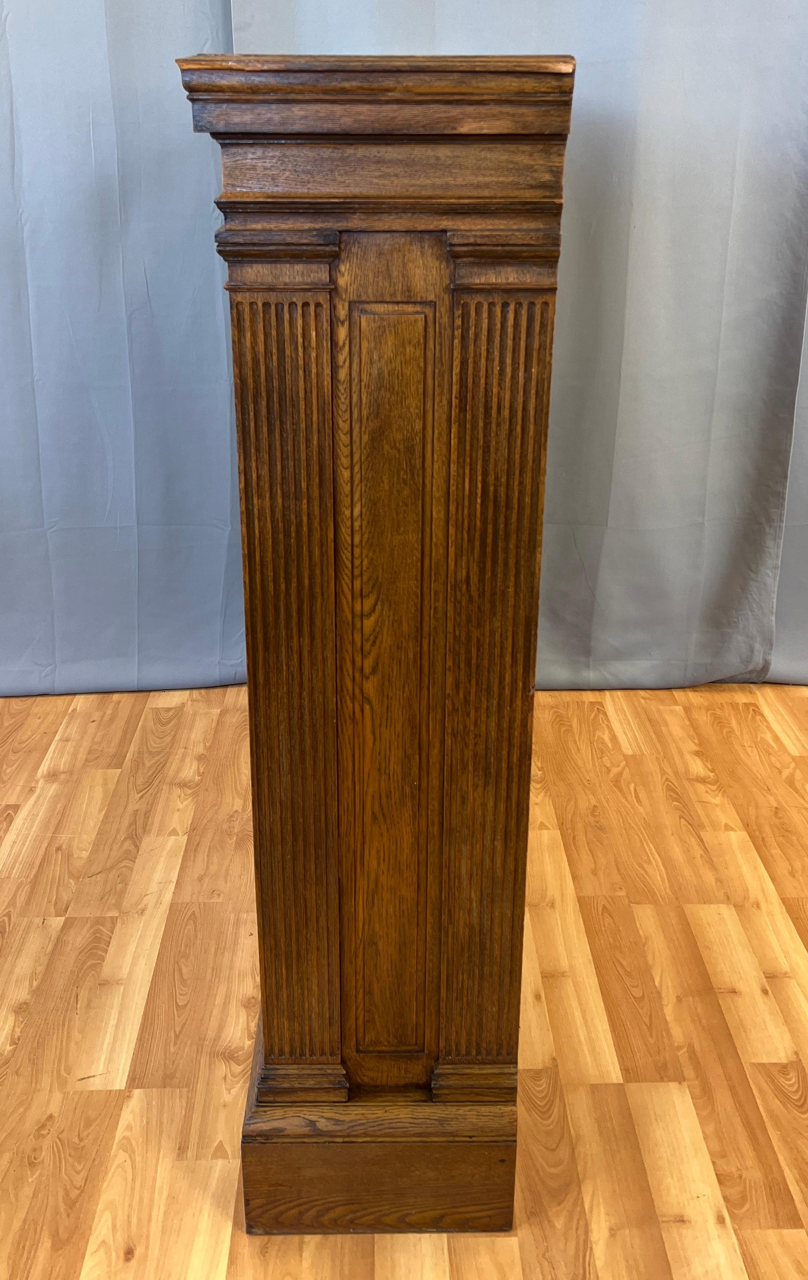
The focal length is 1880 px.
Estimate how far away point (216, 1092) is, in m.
2.14
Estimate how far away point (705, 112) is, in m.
2.73
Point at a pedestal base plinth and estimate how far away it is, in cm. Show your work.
Position in the image: (380, 1169)
Edge pixels: (244, 1171), (513, 1164)
Span in pixels = √((513 − 244)² + (1171 − 1164)²) = 269 px
True span ≈ 27.5 cm
Distance = focal length × true span / span in pixels = 1880 × 27.5 / 269 = 192.2 cm
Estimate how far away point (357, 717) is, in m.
1.80
